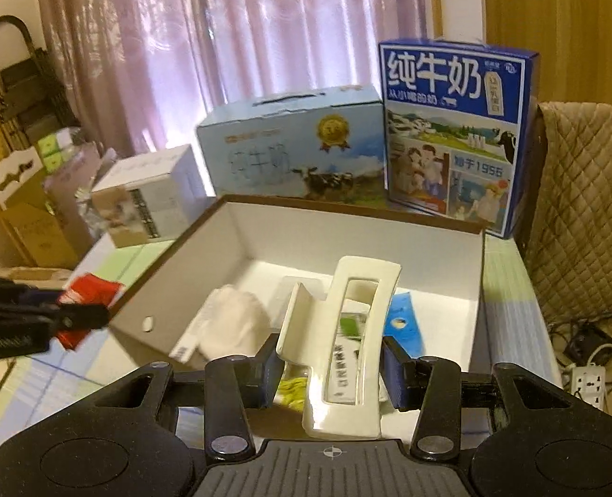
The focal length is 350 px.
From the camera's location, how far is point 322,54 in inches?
49.29

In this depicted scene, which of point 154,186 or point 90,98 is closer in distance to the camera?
point 154,186

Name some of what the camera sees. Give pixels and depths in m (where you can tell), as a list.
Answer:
- white box (357, 226): 0.406 m
- white hair clip (347, 348)
- red packet (91, 291): 0.214 m

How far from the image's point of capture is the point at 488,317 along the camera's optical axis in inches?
14.73

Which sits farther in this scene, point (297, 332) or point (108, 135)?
point (108, 135)

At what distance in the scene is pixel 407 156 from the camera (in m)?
0.521

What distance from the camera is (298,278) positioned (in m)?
0.484

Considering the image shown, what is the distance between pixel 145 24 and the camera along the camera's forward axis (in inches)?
47.82

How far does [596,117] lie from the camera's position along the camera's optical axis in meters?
0.408

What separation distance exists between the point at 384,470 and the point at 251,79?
4.980 feet

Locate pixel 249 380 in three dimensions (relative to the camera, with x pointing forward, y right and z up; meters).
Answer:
(0.101, -0.018, -0.040)

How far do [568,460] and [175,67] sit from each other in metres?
1.673

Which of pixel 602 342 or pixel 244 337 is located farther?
pixel 602 342

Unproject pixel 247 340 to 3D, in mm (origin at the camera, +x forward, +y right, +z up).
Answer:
(334, -58, -89)

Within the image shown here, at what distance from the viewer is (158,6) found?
1157mm

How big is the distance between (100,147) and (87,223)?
2.507 feet

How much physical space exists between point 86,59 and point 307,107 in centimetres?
163.6

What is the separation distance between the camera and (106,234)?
26.87 inches
